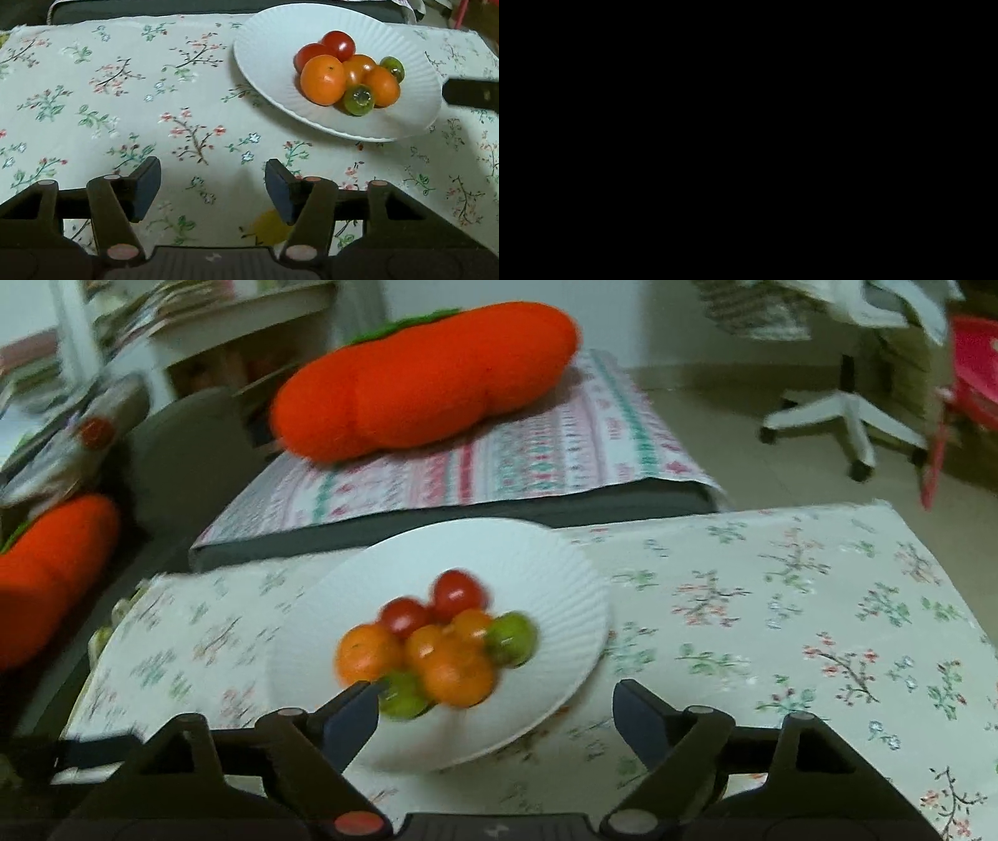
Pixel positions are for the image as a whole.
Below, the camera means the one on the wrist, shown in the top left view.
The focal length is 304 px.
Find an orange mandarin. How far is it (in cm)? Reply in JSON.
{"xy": [323, 80], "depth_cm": 23.8}
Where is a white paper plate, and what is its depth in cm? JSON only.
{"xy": [262, 45], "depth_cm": 30.0}
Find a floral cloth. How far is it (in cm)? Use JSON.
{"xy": [90, 101], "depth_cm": 27.3}
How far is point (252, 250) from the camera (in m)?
0.06
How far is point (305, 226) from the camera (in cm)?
7.1
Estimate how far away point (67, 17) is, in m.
0.36
